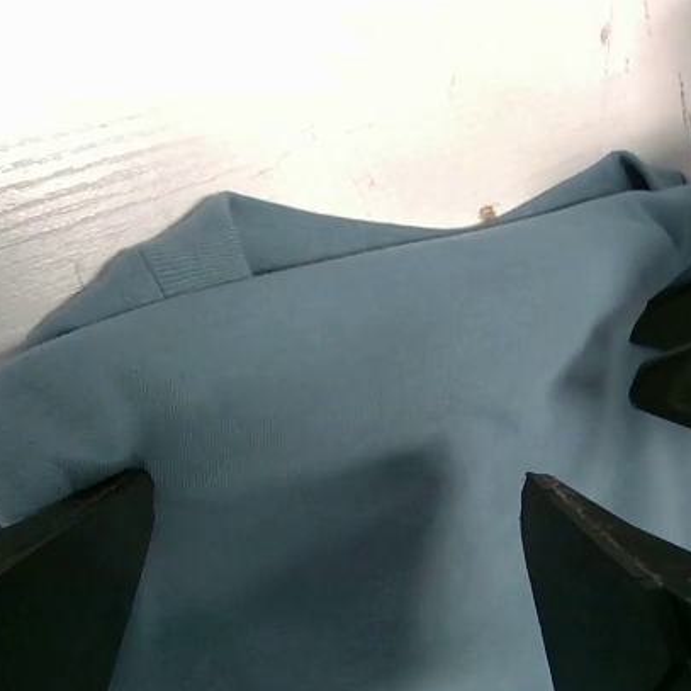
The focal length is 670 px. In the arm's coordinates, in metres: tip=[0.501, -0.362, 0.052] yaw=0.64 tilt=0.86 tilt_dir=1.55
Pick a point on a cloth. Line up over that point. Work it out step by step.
Cloth: at (337, 393)
Going straight down, the gripper lands at: (300, 470)
Gap right in the picture ≈ 0.010 m
Gap up in the picture ≈ 0.019 m
Picture right, in the arm's axes = (cos(yaw), sin(yaw)) = (cos(0.64), sin(0.64)) = (0.802, 0.597)
Picture up, in the arm's axes = (-sin(yaw), cos(yaw)) = (-0.597, 0.802)
Move = gap right × picture right + gap up × picture up = 0.010 × (0.802, 0.597) + 0.019 × (-0.597, 0.802) = (-0.003, 0.021) m
Target = tip + move = (0.501, -0.362) + (-0.003, 0.021) = (0.498, -0.341) m
Length of the move = √((-0.003)² + 0.021²) = 0.021 m
Lined up before moving (within 0.02 m)? 0.021 ≥ 0.02, so no
